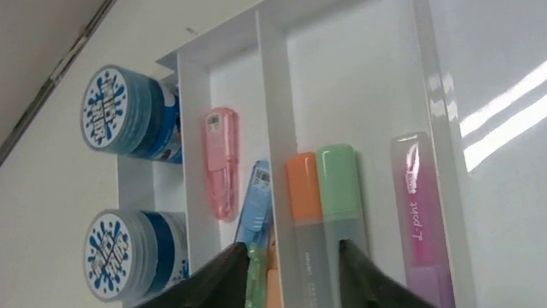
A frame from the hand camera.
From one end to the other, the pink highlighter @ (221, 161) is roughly nine centimetres.
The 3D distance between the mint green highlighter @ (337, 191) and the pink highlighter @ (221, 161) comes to eleven centimetres.
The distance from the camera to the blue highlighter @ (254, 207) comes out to twenty-seven centimetres.
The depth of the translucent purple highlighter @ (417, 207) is twenty-two centimetres.
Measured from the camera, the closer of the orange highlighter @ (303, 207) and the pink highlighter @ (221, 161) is the orange highlighter.
